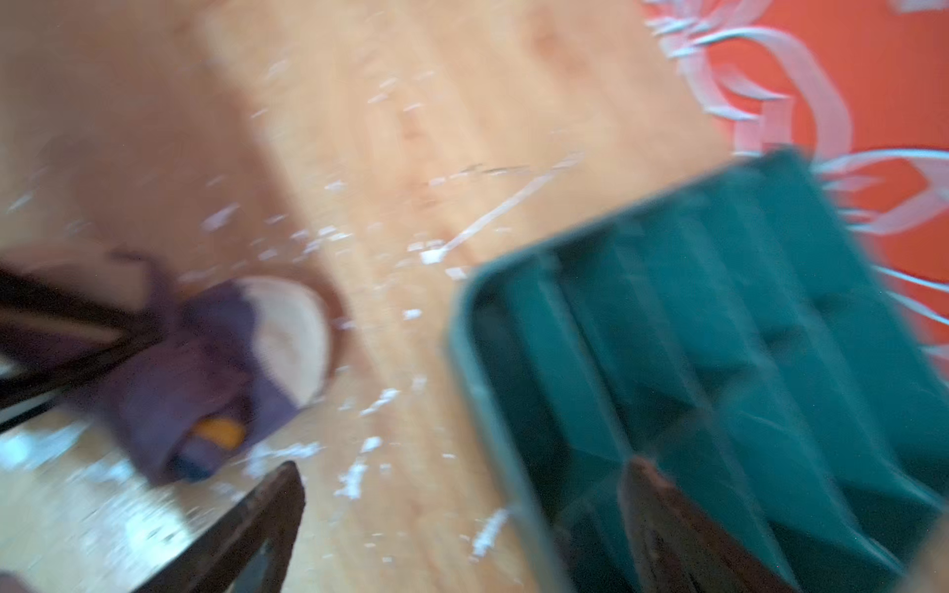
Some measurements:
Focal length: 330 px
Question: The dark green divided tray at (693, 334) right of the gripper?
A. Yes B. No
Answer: A

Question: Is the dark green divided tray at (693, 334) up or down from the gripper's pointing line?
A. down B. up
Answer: A

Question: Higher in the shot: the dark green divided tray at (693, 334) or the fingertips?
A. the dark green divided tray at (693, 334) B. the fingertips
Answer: A

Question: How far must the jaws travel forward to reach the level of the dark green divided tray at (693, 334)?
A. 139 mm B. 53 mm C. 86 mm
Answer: A

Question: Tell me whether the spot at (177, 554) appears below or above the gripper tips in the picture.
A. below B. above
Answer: A

